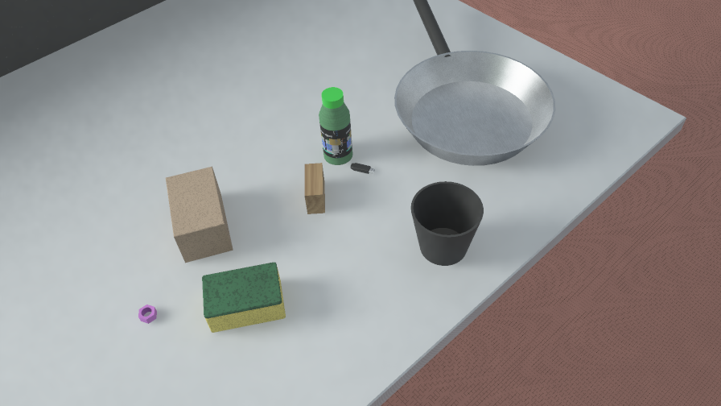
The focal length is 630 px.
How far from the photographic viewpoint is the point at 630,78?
241.5cm

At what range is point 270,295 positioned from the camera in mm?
751

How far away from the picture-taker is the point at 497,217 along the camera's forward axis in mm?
862

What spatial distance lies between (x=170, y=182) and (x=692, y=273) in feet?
5.221

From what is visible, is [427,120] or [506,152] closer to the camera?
[506,152]

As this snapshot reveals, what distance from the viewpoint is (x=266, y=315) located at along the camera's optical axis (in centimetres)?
76.0

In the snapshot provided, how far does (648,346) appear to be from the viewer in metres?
1.700

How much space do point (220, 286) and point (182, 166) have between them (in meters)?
0.265

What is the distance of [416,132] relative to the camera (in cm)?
97.2

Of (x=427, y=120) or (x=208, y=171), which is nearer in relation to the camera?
(x=208, y=171)

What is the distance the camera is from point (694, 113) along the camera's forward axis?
227.6 centimetres

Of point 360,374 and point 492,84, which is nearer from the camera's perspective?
point 360,374

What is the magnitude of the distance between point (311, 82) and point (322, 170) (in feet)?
0.808

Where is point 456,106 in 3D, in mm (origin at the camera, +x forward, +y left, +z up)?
(1006, -153, 153)

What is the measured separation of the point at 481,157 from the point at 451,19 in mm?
393

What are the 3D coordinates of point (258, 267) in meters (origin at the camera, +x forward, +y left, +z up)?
(0.778, 0.125, -0.079)

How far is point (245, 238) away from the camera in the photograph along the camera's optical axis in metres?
0.858
